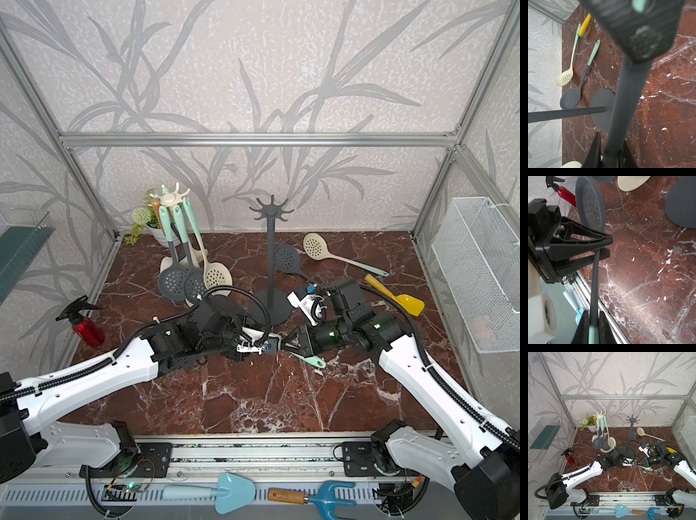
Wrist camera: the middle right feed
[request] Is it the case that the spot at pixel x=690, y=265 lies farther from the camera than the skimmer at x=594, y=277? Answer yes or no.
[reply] yes
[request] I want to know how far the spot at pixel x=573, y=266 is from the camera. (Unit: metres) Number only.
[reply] 0.12
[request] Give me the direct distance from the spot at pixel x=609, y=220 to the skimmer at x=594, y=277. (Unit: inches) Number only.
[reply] 12
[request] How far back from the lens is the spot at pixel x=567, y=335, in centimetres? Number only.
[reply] 41
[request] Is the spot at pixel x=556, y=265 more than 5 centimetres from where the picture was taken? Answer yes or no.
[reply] yes
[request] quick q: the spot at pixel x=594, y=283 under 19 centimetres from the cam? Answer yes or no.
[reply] yes
